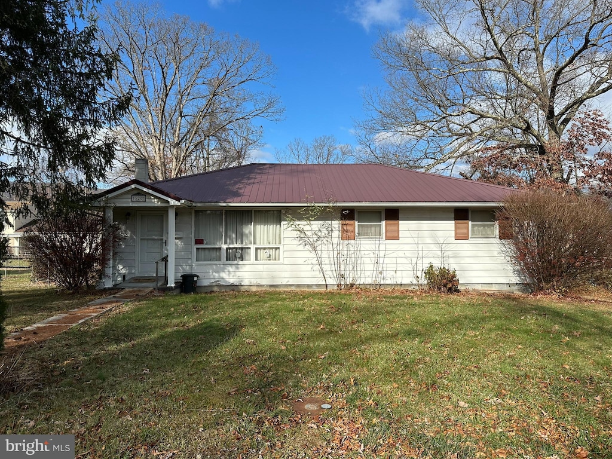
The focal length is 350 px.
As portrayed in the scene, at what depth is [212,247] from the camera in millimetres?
10469

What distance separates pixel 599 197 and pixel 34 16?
14132 millimetres

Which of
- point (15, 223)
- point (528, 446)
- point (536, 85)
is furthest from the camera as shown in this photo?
point (15, 223)

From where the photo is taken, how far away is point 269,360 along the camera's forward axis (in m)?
4.75

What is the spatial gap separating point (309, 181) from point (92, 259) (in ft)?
22.5

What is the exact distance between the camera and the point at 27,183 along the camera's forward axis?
7.77 meters

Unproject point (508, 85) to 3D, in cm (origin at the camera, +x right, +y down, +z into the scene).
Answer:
(1010, -719, 1736)

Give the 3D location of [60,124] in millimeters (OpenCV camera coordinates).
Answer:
(-5451, -2338, 7727)

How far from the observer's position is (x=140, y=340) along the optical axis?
5582 millimetres

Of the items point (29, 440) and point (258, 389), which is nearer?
point (29, 440)

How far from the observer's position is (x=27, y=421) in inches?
125

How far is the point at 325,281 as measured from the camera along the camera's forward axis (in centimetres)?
1056

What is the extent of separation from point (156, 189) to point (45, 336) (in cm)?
451

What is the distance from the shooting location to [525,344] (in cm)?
524

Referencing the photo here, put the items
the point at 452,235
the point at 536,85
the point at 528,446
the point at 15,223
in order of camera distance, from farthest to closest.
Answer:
1. the point at 15,223
2. the point at 536,85
3. the point at 452,235
4. the point at 528,446

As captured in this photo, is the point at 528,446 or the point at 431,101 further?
the point at 431,101

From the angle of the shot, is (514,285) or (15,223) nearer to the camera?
(514,285)

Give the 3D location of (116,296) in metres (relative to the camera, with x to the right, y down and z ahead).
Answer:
(-4.99, 1.75, 9.16)

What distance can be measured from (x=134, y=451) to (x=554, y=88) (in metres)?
20.6

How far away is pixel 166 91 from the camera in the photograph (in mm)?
25906

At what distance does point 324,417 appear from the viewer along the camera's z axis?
11.0ft

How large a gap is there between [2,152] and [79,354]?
17.8 ft

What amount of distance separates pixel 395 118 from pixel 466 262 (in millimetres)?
10866
